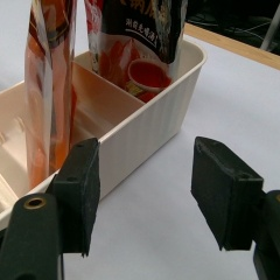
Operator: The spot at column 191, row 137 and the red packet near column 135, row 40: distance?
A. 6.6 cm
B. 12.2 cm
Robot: B
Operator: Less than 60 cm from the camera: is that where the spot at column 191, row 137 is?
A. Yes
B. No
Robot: A
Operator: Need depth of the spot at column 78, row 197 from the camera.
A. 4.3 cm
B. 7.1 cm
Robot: B
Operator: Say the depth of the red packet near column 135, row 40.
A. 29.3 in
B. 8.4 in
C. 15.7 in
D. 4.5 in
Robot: B
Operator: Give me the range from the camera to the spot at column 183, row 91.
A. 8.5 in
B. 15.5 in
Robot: A
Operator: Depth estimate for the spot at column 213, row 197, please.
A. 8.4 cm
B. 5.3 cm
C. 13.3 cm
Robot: A
